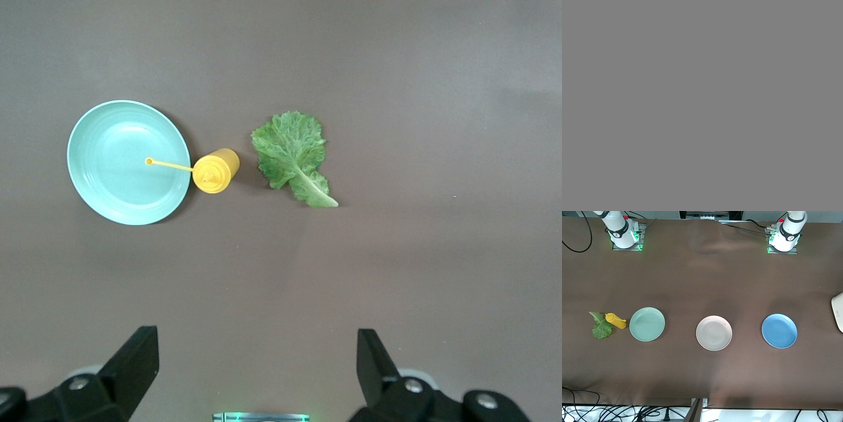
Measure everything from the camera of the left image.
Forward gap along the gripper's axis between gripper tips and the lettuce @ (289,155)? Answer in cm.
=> 38.7
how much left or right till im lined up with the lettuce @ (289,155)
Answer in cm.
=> right 2.5
